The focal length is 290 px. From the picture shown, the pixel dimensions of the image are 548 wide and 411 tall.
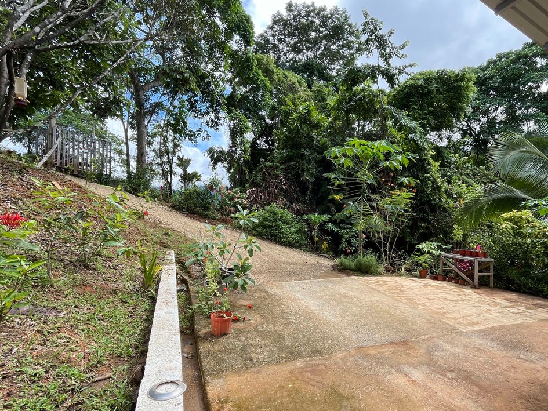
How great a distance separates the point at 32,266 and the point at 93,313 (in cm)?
71

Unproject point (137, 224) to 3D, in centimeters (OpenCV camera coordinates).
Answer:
(-234, 36, 542)

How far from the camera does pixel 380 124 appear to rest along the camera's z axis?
811 centimetres

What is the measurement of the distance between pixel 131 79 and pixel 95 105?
453 cm

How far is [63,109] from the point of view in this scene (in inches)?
193

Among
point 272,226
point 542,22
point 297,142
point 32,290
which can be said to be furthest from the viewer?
point 297,142

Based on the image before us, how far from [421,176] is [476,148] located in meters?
10.1

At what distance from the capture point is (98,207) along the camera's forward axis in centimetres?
350

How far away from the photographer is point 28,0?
362 centimetres

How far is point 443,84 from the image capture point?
855cm

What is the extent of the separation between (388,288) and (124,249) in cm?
343

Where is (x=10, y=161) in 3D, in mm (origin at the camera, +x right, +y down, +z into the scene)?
(-4207, -679, 5330)

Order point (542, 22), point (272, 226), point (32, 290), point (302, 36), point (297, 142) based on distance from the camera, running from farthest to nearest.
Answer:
point (302, 36), point (297, 142), point (272, 226), point (32, 290), point (542, 22)

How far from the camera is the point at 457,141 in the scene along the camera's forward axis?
31.2 feet

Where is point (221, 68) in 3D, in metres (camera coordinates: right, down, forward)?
(-1.69, -4.67, 10.73)

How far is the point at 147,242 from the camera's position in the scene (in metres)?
4.74

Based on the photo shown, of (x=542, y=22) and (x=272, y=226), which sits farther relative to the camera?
(x=272, y=226)

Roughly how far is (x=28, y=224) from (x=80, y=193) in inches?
132

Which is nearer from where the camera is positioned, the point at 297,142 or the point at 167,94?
the point at 297,142

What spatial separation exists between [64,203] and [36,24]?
3146 mm

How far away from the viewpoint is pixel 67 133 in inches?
322

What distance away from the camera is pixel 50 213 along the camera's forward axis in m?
4.07

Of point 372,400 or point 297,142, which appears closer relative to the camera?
point 372,400
